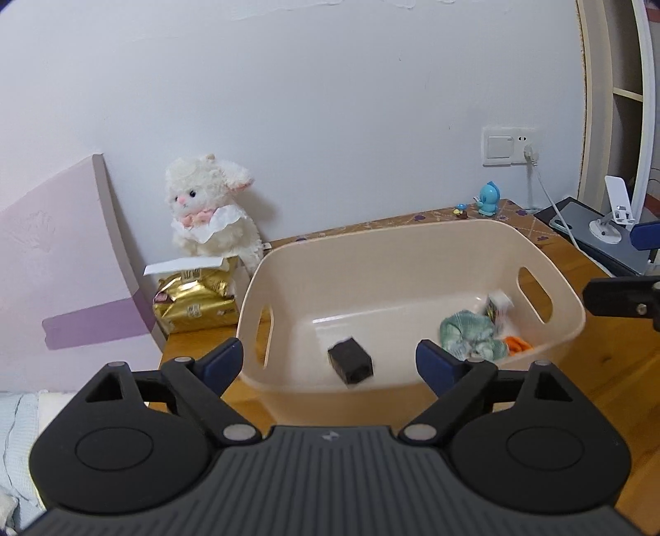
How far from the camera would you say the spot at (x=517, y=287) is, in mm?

~311 mm.

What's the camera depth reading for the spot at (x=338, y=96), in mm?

~489 mm.

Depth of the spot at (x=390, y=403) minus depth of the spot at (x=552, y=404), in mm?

~133 mm.

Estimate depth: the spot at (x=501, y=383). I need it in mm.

~83 mm.

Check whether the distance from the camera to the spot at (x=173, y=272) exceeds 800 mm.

No.

